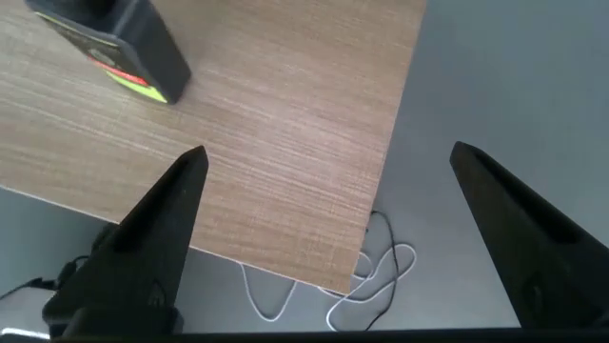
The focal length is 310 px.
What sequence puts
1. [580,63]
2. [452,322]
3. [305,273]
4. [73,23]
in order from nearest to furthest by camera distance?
[73,23]
[305,273]
[452,322]
[580,63]

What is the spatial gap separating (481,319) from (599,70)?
1123 mm

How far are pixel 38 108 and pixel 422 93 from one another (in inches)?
44.56

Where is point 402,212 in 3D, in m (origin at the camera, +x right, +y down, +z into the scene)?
(0.338, 0.147, 1.038)

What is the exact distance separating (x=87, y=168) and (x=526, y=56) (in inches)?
60.16

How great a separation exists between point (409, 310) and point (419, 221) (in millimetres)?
284

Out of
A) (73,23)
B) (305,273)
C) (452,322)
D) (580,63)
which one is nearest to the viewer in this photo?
(73,23)

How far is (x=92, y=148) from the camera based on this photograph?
24.3cm

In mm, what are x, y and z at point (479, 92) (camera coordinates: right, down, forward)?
(673, -289, 1172)

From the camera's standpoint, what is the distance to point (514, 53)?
1.228 m

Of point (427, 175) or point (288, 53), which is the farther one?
point (427, 175)

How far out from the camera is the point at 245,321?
920mm

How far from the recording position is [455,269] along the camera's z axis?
1026mm

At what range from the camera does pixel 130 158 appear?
0.804 ft

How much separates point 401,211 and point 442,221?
5.89 inches

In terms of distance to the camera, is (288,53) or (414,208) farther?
(414,208)

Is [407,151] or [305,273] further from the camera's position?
[407,151]

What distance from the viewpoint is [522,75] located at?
3.978 feet

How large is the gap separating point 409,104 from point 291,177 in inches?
38.89

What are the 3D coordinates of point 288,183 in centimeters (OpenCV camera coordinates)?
(-1.1, 1.2, 25.6)

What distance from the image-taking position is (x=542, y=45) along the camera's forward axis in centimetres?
125.8

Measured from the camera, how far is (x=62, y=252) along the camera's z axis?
0.903m

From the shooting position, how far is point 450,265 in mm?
1027
